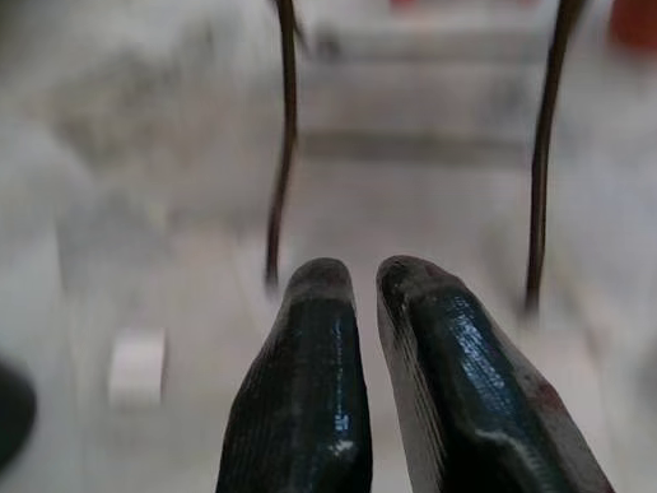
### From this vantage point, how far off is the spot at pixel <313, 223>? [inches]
Approx. 35.8 inches

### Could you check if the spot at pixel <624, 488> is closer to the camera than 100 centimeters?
Yes

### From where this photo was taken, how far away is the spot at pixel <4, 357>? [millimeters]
Approx. 880 millimeters

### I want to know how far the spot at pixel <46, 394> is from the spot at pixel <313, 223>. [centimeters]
Approx. 53.2 centimeters

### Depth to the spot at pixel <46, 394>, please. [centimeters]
Approx. 83.8 centimeters

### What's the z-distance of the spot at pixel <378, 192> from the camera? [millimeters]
Approx. 918 millimeters

